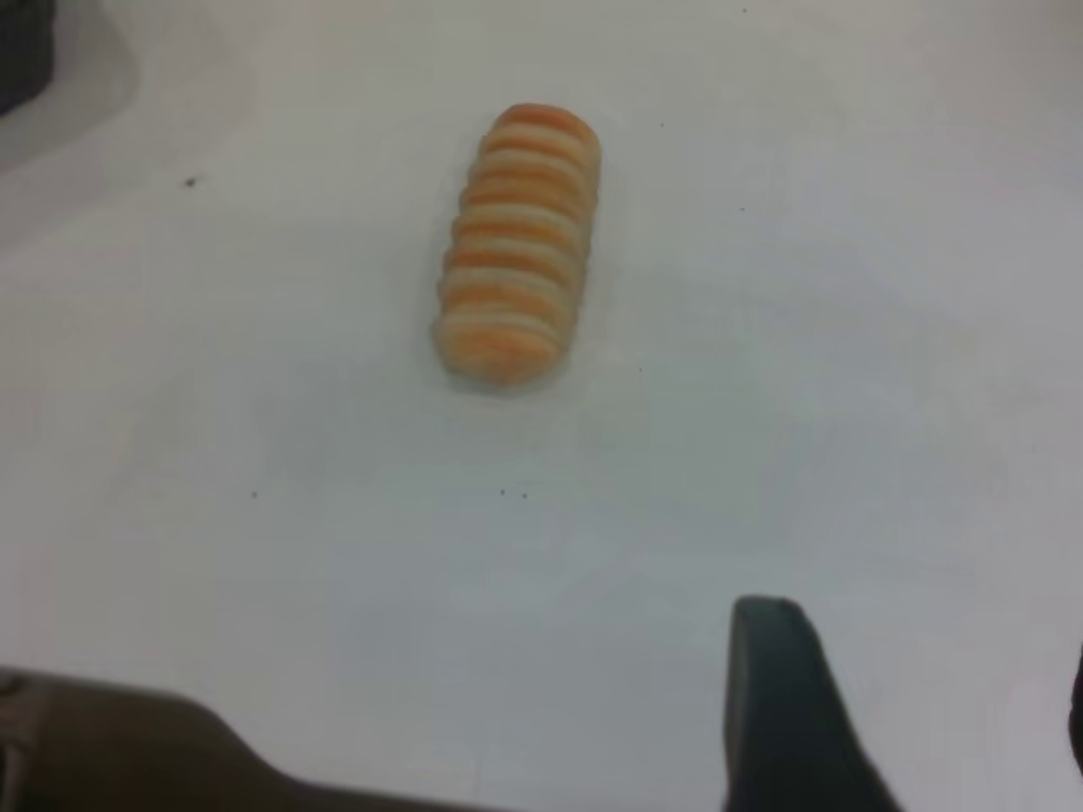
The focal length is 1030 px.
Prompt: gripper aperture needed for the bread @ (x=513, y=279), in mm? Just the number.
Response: 63

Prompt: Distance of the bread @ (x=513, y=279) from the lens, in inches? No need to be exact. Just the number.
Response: 18

